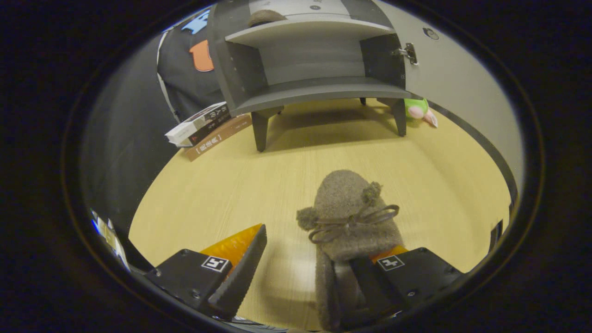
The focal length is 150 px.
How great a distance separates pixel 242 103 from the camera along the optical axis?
27.5 centimetres

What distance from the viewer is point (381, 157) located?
0.272 meters

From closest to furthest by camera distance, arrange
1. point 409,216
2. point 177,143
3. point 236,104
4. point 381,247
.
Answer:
point 381,247, point 409,216, point 236,104, point 177,143

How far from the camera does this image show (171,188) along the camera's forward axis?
0.991 ft

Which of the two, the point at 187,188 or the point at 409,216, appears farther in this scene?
the point at 187,188

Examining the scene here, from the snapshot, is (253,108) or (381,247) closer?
(381,247)

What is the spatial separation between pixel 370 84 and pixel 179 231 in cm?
51.9

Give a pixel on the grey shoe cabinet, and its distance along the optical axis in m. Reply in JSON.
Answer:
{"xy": [310, 64], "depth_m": 0.379}

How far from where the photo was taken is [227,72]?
20.0cm

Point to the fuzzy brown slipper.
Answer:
(349, 217)

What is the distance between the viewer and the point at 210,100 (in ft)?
2.067

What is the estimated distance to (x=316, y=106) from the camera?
21.85 inches

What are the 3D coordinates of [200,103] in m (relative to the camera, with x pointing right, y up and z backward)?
(-0.568, 0.449, -0.640)

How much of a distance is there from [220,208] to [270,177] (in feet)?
0.369

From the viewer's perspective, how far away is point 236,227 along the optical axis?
19.2cm

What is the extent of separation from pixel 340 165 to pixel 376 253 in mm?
205

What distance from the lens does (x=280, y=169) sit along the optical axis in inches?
11.41

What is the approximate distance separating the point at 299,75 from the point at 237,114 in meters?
0.308

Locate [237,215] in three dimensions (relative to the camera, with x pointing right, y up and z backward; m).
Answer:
(-0.097, -0.076, -0.210)
